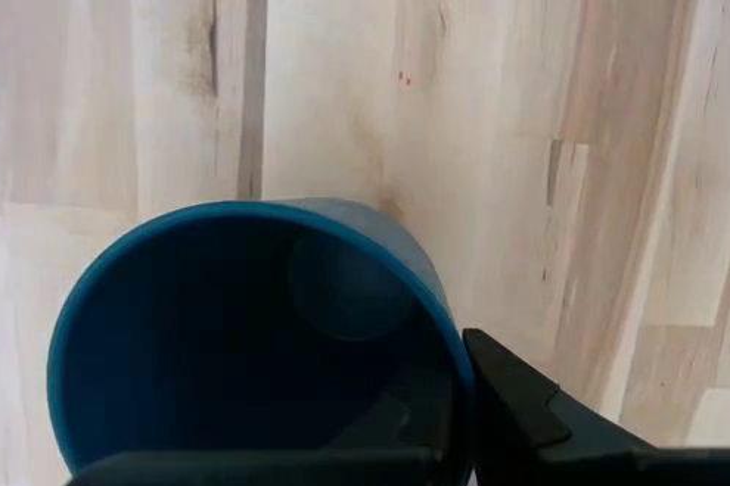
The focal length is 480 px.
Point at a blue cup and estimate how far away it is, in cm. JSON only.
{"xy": [249, 311], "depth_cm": 15.8}
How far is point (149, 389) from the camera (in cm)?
10.9
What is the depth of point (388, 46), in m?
0.179
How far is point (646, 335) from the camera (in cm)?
23.5
